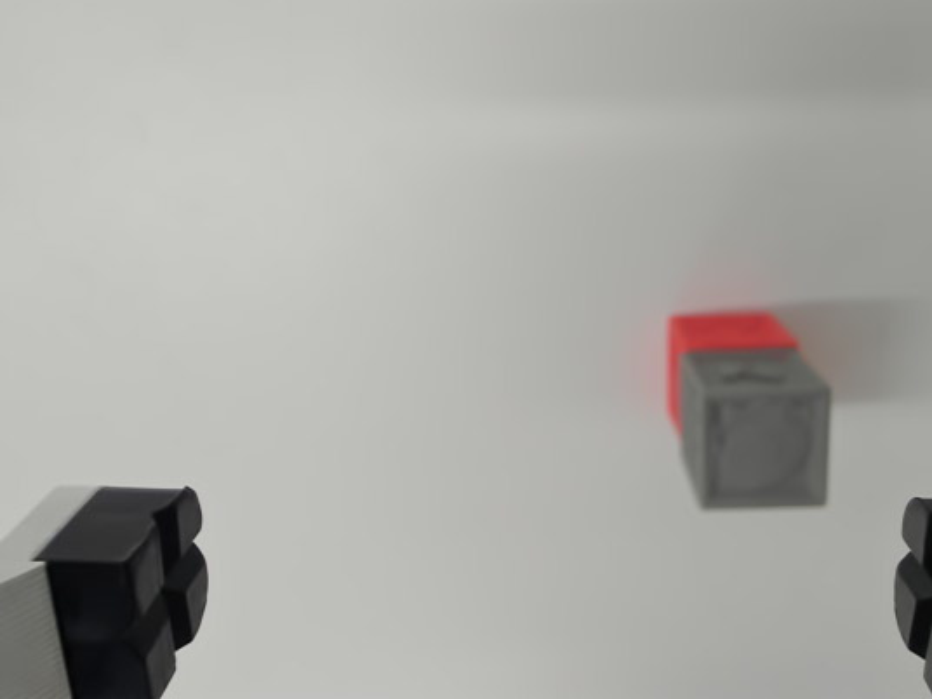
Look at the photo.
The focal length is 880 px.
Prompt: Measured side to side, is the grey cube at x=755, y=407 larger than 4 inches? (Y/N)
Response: N

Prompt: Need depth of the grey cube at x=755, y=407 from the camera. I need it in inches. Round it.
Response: 15

